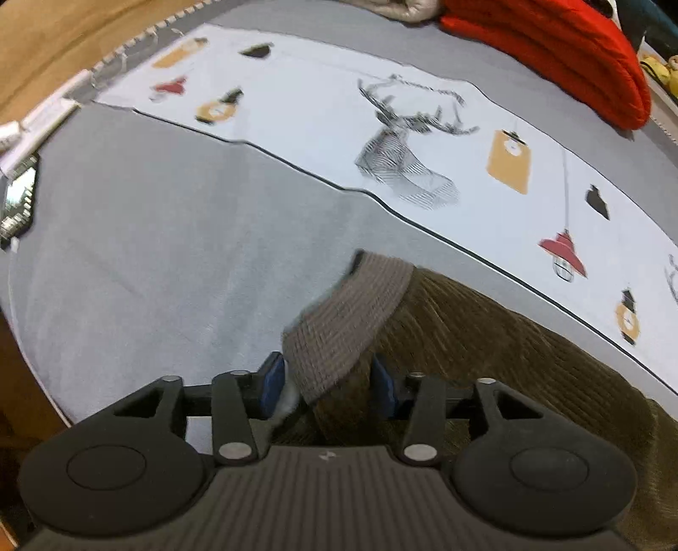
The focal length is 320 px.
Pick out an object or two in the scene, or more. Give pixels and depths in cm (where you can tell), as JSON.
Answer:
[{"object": "white printed runner", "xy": [381, 140], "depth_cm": 33.6}, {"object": "red puffy jacket", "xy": [563, 51]}, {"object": "pants", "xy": [508, 360]}]

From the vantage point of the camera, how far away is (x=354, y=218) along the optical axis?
28.8 cm

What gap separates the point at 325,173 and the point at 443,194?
0.126m

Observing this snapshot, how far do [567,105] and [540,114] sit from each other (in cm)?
16.0

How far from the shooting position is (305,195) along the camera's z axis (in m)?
0.296

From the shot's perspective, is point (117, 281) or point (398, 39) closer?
point (117, 281)

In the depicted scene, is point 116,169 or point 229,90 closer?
point 116,169

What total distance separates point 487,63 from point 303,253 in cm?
59.2

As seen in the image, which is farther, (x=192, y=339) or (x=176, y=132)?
(x=176, y=132)

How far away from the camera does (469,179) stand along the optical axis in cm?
32.4

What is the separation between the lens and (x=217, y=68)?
0.400 metres

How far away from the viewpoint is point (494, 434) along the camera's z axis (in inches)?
2.44

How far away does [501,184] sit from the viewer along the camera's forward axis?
0.327 metres

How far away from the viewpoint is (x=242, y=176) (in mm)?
303

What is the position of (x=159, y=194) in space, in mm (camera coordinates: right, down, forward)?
(-181, -95, 291)

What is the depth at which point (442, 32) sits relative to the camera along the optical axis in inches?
20.95

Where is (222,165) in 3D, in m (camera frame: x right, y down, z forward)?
(-0.116, -0.126, 0.308)

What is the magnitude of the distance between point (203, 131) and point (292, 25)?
386 millimetres
